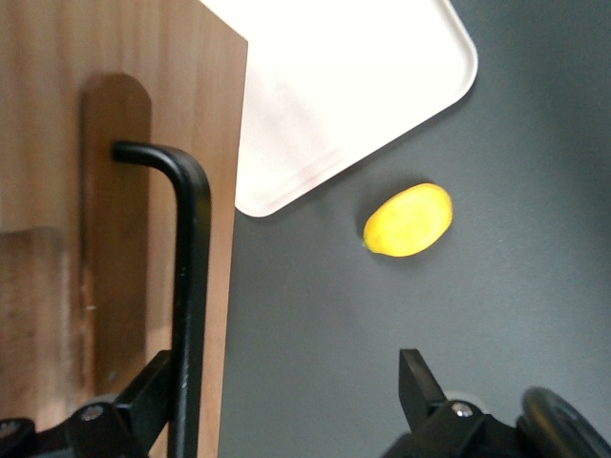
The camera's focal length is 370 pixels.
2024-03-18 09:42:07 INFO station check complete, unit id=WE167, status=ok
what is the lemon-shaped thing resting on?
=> it's resting on the grey surface.
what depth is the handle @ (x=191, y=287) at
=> 11.8 cm
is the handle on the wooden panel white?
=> no, it's black
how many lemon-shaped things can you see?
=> there's just one.
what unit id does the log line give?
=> the unit id is WE167.
